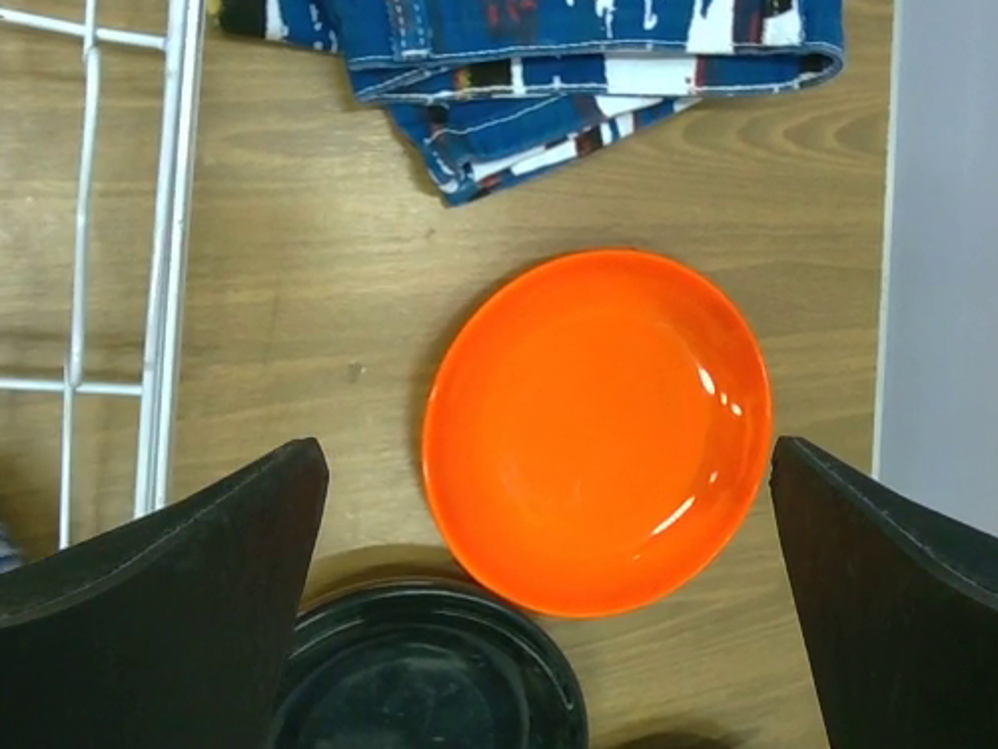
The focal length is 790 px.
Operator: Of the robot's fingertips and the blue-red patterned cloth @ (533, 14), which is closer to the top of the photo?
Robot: The blue-red patterned cloth @ (533, 14)
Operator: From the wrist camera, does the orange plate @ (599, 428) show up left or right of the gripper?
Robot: Right
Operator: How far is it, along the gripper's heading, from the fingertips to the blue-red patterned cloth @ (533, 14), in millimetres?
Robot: 172 millimetres
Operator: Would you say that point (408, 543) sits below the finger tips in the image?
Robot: Yes
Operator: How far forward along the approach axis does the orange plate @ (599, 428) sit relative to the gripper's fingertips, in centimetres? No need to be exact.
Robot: 11 centimetres
